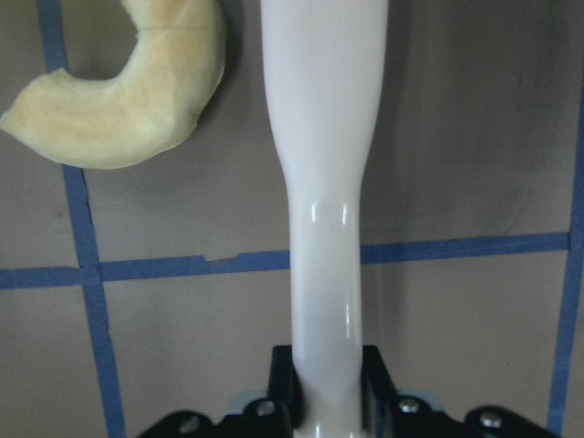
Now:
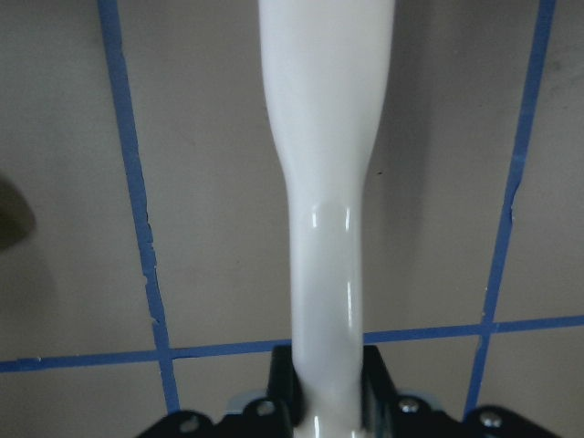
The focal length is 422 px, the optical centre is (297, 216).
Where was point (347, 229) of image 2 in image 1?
moved
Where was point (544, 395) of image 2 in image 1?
out of view
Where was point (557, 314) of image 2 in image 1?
out of view
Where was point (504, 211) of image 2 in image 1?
out of view
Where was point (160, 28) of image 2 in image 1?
[153, 314]
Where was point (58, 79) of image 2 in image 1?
[42, 365]
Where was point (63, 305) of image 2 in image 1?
out of view
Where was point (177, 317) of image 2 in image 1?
out of view
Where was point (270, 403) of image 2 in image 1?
on the gripper
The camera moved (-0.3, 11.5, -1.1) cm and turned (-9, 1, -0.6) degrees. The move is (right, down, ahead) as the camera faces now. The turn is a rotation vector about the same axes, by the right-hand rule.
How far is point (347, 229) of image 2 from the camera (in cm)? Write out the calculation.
Match in image 1: it moved, so can't triangulate
Depth by eye ≈ 13.4 cm
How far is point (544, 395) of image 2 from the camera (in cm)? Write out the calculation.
Match in image 1: out of view, so can't triangulate
Depth by eye ≈ 35.8 cm
